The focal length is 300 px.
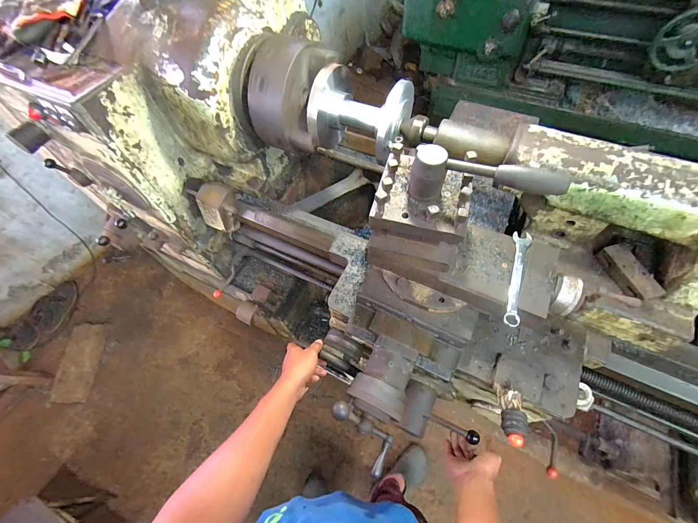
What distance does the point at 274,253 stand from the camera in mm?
995

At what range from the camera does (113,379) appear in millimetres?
1456

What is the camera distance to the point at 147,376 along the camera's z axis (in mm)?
1437

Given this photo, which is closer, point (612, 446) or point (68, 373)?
point (612, 446)

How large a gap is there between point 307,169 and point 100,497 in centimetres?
164.8

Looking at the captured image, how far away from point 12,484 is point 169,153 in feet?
5.538

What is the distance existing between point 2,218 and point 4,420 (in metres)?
0.928

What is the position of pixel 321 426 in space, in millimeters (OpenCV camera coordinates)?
(-121, 717, 1315)

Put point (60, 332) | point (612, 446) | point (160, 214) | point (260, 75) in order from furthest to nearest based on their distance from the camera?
point (60, 332) → point (612, 446) → point (160, 214) → point (260, 75)

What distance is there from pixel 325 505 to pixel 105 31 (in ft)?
3.360

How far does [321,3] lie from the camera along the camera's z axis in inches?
85.66

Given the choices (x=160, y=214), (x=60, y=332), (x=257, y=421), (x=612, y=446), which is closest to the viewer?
(x=257, y=421)

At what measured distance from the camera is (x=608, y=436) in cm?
112.7

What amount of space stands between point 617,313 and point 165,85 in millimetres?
962

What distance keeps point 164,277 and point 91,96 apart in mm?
1535

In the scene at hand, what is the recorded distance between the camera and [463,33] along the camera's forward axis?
1.522 m

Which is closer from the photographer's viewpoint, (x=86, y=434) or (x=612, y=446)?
(x=612, y=446)

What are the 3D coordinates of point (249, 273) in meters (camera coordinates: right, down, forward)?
(-0.388, 0.046, 1.177)

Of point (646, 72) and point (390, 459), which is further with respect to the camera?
point (646, 72)

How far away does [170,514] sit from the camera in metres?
0.351

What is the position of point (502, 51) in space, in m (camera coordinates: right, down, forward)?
(0.772, -1.056, 1.517)

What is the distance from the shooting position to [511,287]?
502 mm

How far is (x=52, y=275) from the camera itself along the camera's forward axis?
64.47 inches
